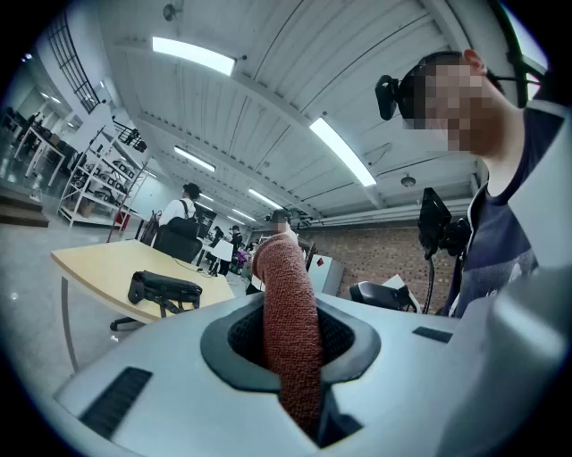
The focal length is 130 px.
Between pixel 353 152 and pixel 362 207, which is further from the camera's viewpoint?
pixel 362 207

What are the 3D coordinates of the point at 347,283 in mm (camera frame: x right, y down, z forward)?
(1304, 1227, 2607)

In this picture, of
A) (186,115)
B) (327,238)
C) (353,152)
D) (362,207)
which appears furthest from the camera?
(327,238)

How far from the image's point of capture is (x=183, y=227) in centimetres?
125.3

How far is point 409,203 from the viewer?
212.3 cm

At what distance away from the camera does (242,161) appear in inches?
115.94

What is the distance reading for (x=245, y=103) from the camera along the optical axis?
60.59 inches

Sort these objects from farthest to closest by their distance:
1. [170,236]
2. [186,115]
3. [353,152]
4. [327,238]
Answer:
[327,238]
[186,115]
[353,152]
[170,236]

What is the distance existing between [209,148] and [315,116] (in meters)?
2.51

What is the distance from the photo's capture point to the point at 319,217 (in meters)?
4.13

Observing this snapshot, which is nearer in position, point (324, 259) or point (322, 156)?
point (322, 156)

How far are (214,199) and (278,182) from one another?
3.00 metres

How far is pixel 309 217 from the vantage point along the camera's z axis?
4.22m

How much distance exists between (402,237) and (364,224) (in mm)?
959

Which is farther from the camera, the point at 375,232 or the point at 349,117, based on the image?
the point at 375,232

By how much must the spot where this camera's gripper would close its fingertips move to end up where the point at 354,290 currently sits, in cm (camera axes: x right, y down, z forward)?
(8.1, 3.0, 4.4)

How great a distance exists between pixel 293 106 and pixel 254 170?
1.99 m

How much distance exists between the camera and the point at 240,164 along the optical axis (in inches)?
119.35

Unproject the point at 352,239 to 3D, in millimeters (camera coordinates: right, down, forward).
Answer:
(1587, 326, 3018)

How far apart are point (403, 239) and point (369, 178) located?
56.13 inches

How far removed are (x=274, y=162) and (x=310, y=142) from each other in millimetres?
967

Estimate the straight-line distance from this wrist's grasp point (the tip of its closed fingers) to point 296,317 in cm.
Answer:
4.1

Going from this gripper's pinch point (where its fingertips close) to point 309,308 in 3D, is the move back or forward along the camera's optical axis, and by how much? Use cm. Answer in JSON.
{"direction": "back", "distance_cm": 3.6}

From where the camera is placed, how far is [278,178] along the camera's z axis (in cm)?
319.3

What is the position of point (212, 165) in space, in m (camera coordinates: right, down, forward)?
(-1.785, -1.471, 2.879)

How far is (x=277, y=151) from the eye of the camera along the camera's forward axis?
2331 mm

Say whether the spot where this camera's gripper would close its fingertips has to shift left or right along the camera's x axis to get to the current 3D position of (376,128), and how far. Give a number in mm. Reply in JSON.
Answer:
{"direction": "right", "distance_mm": 1116}
